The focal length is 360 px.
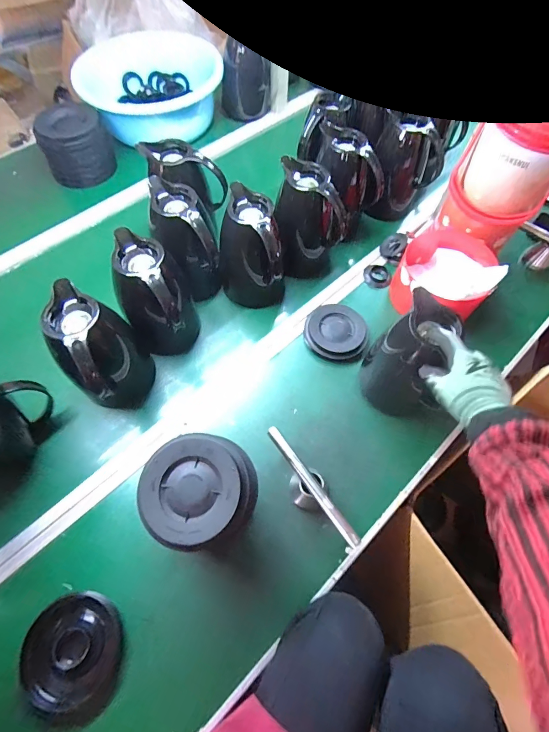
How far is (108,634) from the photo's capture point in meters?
0.496

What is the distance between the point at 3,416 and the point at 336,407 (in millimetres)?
541

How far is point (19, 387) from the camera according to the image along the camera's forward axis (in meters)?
0.550

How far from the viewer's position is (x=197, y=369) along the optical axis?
2.278ft

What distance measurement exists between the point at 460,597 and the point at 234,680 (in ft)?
1.165

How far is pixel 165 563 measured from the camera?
0.537m

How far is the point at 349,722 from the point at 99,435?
0.534m

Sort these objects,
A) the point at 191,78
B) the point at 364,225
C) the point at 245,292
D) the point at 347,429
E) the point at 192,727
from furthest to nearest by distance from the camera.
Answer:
1. the point at 191,78
2. the point at 364,225
3. the point at 245,292
4. the point at 347,429
5. the point at 192,727

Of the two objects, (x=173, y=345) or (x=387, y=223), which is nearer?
(x=173, y=345)

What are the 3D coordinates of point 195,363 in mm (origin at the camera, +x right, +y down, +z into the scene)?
(-151, -4, 697)

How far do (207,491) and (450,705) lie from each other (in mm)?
371

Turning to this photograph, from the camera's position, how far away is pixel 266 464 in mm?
608

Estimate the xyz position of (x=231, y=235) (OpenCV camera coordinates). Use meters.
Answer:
(-0.075, -0.228, 0.633)

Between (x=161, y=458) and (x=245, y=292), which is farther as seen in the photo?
(x=245, y=292)

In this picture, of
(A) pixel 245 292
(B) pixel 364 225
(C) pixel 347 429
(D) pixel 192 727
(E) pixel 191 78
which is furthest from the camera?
(E) pixel 191 78

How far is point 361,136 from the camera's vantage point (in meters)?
0.693

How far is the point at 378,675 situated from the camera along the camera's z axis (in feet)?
1.474

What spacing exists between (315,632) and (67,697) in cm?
32.1

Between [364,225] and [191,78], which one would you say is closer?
[364,225]

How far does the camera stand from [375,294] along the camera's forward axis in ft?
2.551

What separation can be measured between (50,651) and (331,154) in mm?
913

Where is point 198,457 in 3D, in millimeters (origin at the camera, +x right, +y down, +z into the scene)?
(-86, 103, 409)

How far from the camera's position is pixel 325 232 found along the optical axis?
2.352 feet
